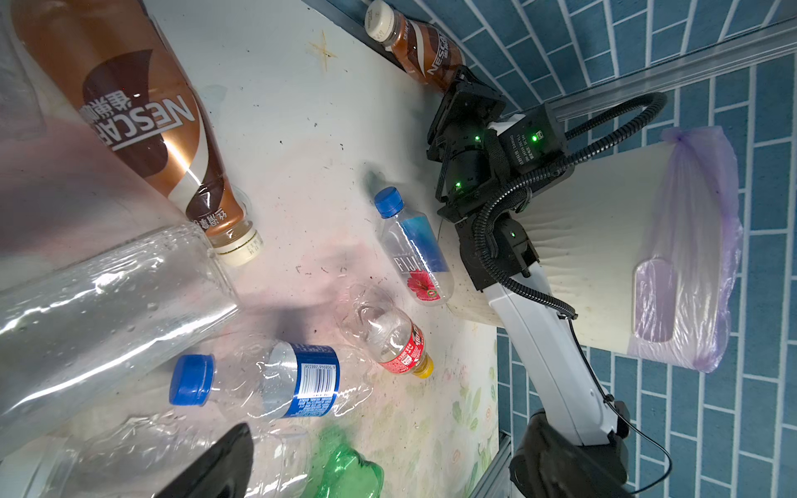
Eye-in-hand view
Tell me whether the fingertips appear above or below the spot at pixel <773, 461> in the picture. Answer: above
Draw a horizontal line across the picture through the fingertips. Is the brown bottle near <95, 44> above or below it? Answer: above
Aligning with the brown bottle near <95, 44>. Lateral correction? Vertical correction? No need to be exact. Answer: left 0.13 m, up 0.12 m
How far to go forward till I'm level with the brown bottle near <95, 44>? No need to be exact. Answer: around 0.10 m
